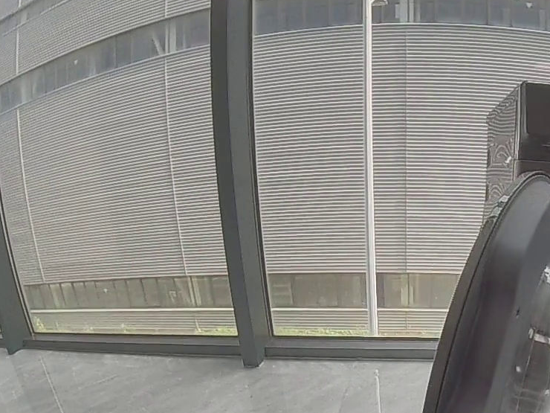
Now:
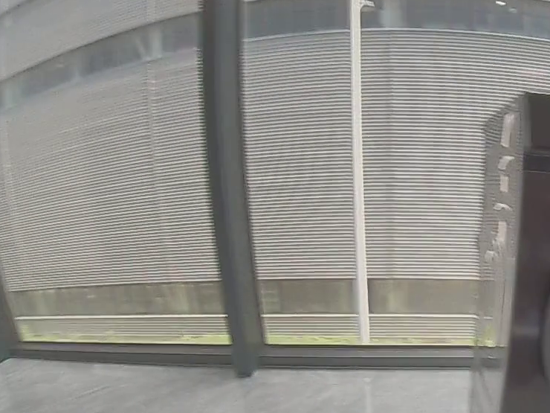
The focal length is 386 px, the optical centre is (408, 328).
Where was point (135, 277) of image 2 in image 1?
[148, 268]
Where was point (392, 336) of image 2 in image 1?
[402, 329]
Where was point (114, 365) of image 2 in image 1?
[127, 354]
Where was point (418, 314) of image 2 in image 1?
[428, 308]
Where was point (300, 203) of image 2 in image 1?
[310, 197]
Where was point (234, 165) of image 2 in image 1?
[245, 159]
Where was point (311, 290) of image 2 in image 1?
[323, 284]
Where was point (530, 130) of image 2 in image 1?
[526, 119]
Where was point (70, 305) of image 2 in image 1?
[84, 296]
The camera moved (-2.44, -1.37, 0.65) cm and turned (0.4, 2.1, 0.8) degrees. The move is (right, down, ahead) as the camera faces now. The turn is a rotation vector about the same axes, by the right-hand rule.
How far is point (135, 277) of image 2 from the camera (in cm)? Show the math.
In image 1: (148, 268)
Lens distortion: too large to triangulate
Estimated depth ≈ 138.8 cm
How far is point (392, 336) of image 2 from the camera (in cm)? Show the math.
In image 1: (402, 329)
Lens distortion: small
Without the rotation = (402, 329) rotated by (-0.4, -2.1, -0.8) degrees = (388, 332)
Shift in x = 388 − 392 = -4 px, too small to triangulate
Estimated depth ≈ 149.5 cm
